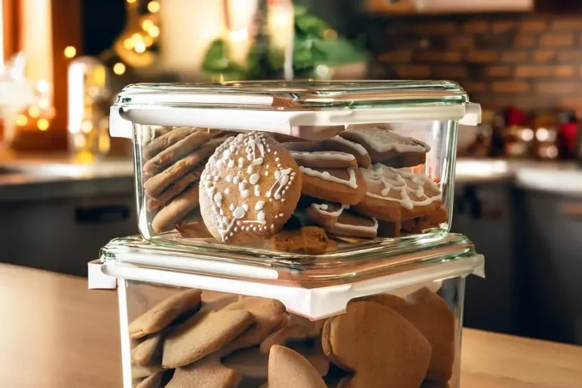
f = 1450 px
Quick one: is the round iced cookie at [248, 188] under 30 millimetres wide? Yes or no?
no
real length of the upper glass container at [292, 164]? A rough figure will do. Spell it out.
one hundred seventy-six millimetres
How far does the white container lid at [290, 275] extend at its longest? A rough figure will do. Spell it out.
two hundred nineteen millimetres
